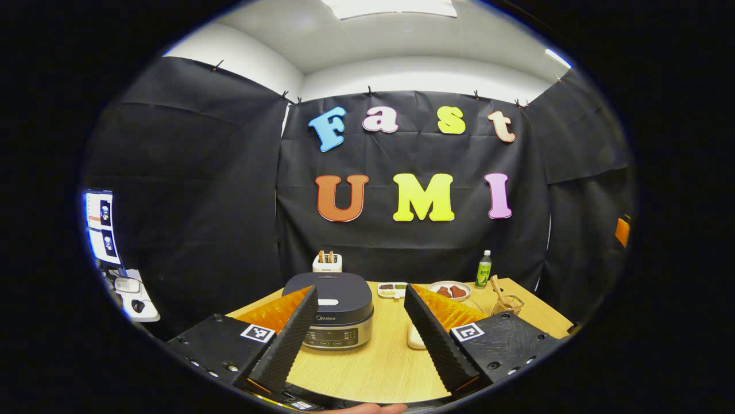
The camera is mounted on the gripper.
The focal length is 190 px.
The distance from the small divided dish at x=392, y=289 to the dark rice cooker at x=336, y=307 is 20 inches.
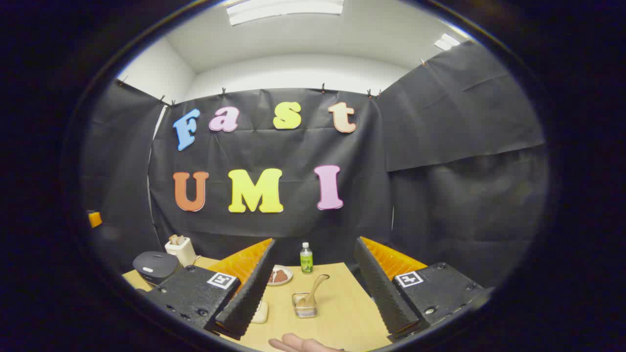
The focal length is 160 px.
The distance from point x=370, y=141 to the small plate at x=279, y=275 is 43 inches.
